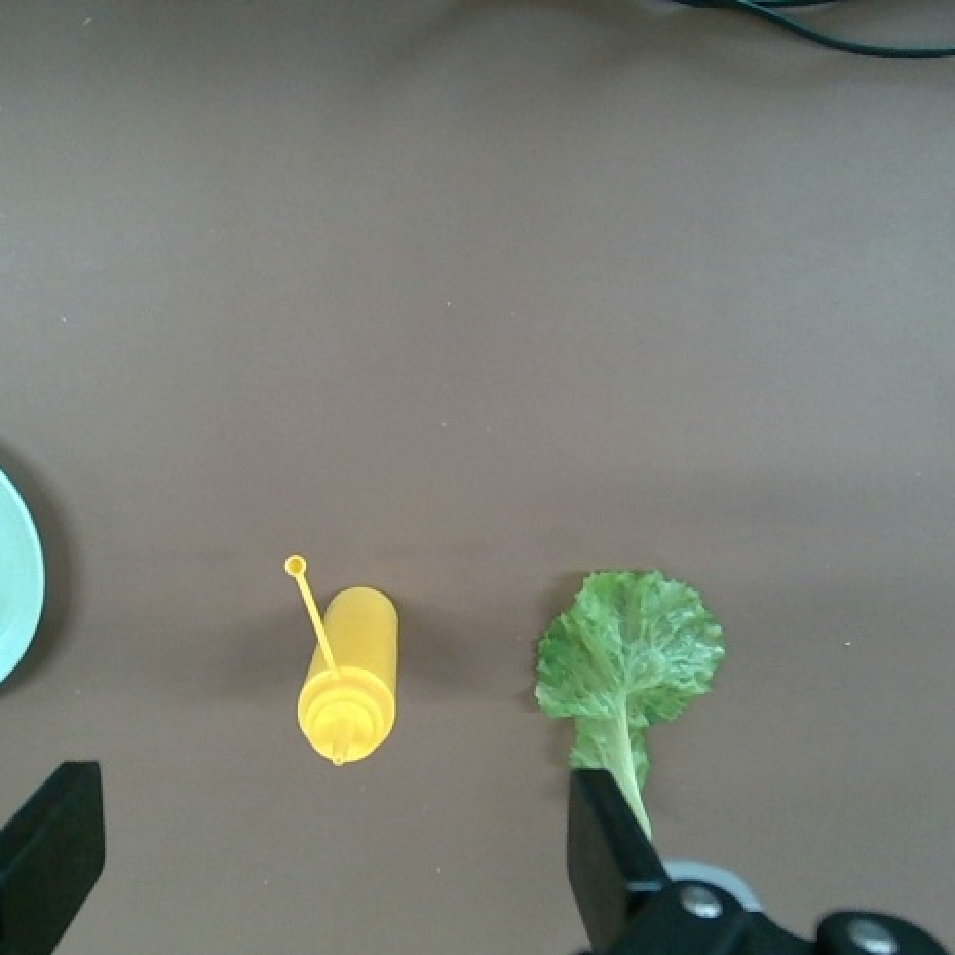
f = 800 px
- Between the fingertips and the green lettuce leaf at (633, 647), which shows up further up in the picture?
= The green lettuce leaf at (633, 647)
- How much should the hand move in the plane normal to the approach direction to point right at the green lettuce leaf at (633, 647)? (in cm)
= right by 16.5 and down by 7.5
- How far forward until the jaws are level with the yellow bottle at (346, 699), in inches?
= 8.0
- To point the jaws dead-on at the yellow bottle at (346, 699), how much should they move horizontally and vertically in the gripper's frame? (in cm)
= left by 1.1 and down by 5.9
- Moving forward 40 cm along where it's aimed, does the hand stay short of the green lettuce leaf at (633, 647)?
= No
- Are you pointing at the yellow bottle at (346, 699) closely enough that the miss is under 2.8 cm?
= No
